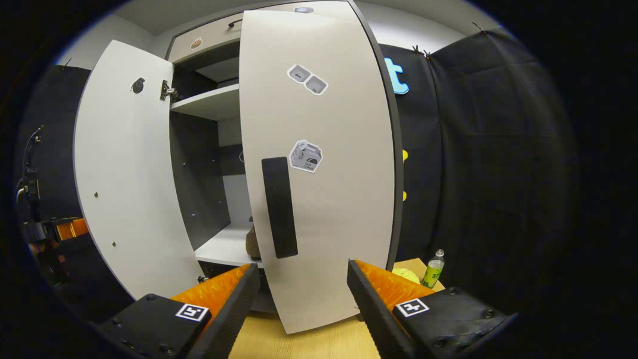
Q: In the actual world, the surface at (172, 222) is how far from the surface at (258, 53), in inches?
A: Around 17.6 inches.
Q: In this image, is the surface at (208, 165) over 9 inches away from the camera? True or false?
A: True.
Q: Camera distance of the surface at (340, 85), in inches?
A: Around 11.4 inches.
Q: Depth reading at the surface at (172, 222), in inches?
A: Around 13.2 inches.
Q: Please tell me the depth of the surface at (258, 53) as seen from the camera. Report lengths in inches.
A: Around 9.5 inches.
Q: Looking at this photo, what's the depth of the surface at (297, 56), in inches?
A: Around 10.3 inches.
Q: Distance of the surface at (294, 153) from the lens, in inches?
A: Around 11.1 inches.
